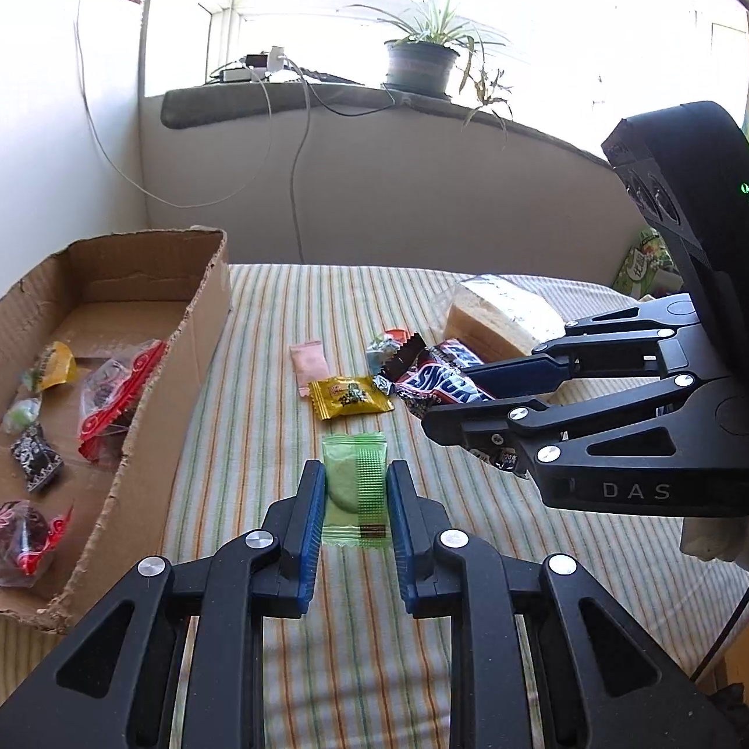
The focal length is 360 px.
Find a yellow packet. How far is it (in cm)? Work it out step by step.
Pixel: (338, 395)
Edge pixels: (348, 376), (353, 414)
Span in the image = √((353 - 348)² + (414 - 376)²) = 38 px
Physical span ≈ 2.3 cm
Distance from the camera = focal length × physical span / span in the image = 360 × 2.3 / 38 = 21.8 cm
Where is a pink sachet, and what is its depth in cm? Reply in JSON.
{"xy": [309, 364], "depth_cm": 22.7}
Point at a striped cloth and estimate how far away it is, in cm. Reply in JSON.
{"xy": [358, 674], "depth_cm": 10.6}
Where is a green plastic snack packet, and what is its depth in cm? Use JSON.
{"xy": [355, 461], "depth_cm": 12.5}
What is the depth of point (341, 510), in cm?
11.7
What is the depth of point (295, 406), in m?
0.207
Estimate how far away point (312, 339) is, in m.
0.251
